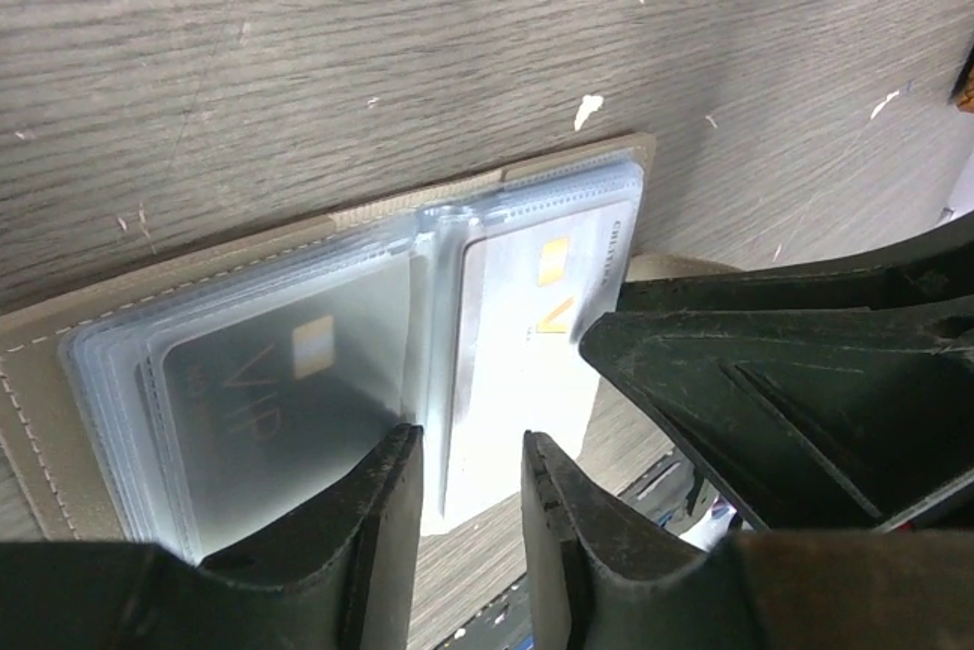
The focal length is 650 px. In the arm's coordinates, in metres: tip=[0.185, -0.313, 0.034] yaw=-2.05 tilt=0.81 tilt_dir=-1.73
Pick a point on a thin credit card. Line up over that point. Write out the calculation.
Thin credit card: pixel (285, 382)
Where the gripper would land: (431, 416)
Gap right in the image ≈ -0.033 m
Gap up in the image ≈ 0.026 m
Image right, in the arm's axes = (cos(yaw), sin(yaw)) = (cos(-2.05), sin(-2.05)) = (-0.461, -0.887)
Image up, in the arm's axes = (-sin(yaw), cos(yaw)) = (0.887, -0.461)
Move = gap right * image right + gap up * image up = -0.033 * (-0.461, -0.887) + 0.026 * (0.887, -0.461) = (0.038, 0.017) m
Target = tip + move = (0.185, -0.313) + (0.038, 0.017) = (0.223, -0.296) m
Length of the move = sqrt(0.038^2 + 0.017^2) = 0.042 m
Lined up before the move (within 0.02 m)? 0.042 >= 0.02, so no
